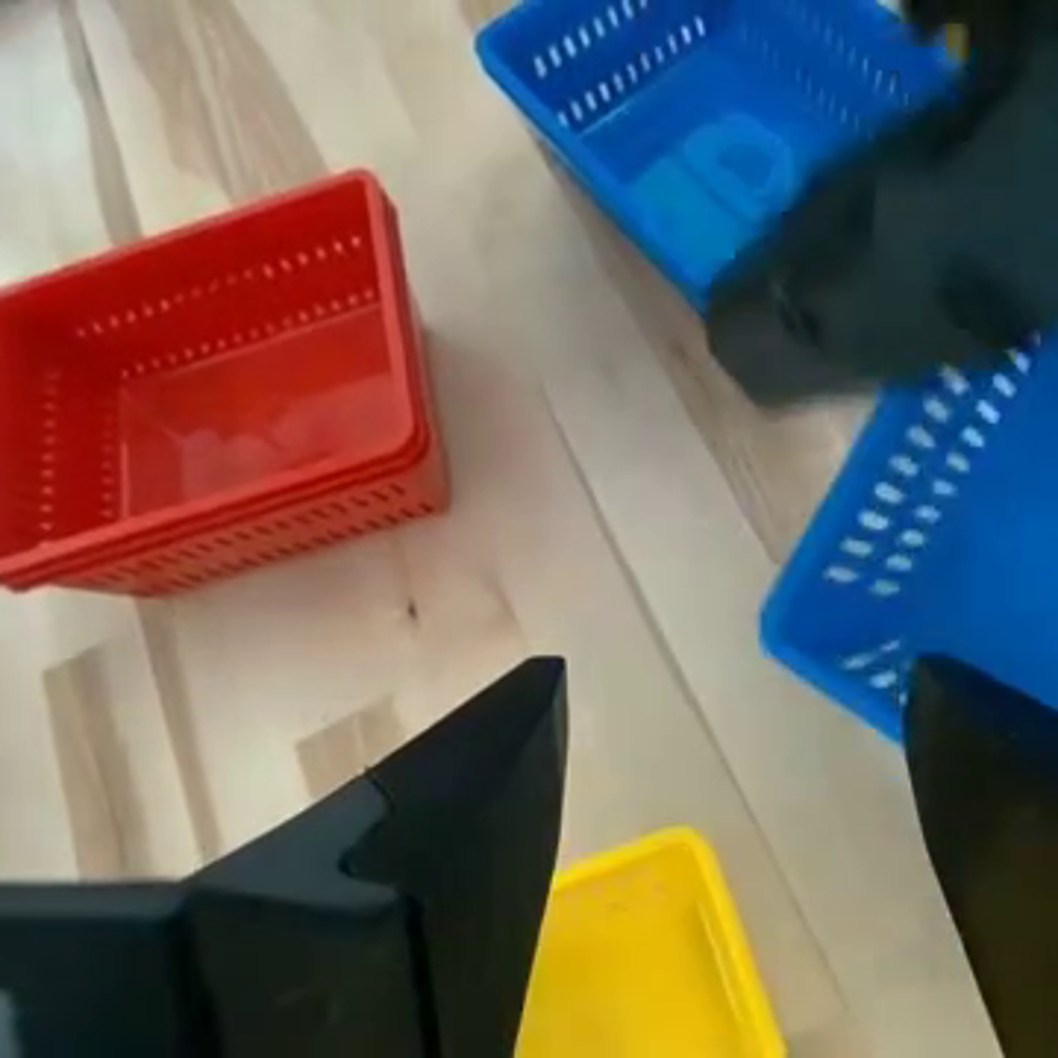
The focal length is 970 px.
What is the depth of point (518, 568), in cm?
35.0
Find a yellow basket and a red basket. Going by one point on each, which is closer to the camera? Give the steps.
Yellow basket: pixel (645, 983), depth ~ 28.7 cm
Red basket: pixel (207, 430), depth ~ 39.2 cm
Depths: 28.7 < 39.2
Closer: yellow basket
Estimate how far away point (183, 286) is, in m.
0.37
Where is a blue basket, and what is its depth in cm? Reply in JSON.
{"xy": [689, 98], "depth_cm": 41.3}
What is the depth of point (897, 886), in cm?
28.5
